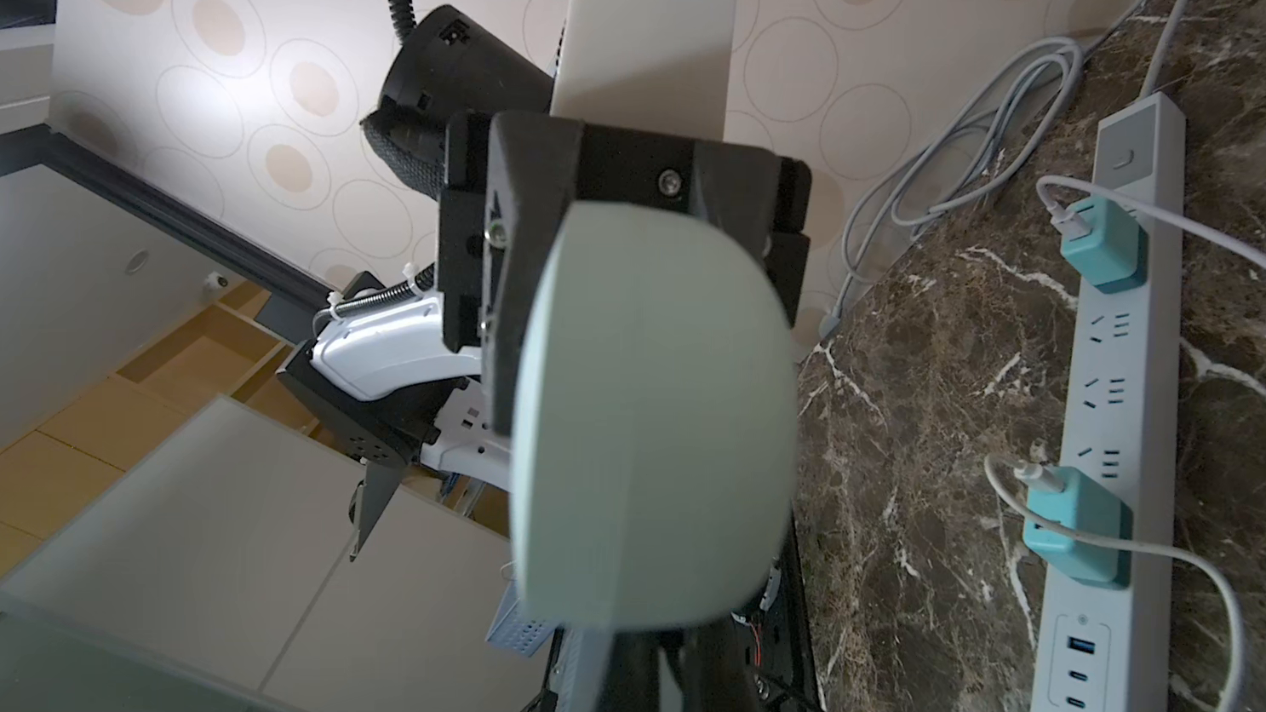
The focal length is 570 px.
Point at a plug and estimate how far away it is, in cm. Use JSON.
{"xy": [1108, 254], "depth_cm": 33.6}
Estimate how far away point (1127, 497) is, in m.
0.296
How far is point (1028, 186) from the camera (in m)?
0.523
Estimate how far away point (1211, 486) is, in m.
0.294
